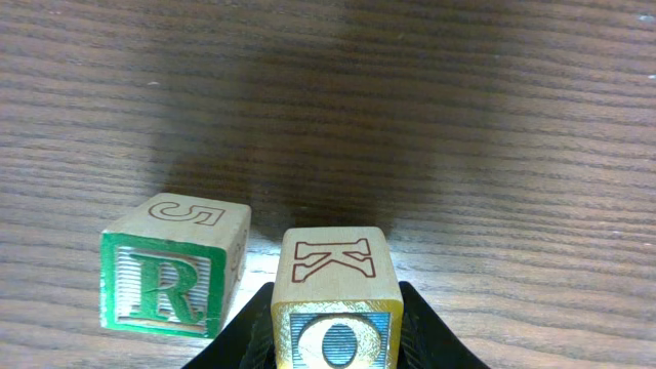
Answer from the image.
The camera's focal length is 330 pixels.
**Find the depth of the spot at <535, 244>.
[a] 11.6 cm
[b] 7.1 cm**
[a] 11.6 cm

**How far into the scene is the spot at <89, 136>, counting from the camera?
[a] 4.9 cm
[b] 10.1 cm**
[b] 10.1 cm

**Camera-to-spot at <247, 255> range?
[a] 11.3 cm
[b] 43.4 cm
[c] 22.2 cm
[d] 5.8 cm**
[a] 11.3 cm

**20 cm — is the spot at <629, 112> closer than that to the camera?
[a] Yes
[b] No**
[a] Yes

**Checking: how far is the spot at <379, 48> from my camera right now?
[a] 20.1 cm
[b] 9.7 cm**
[b] 9.7 cm

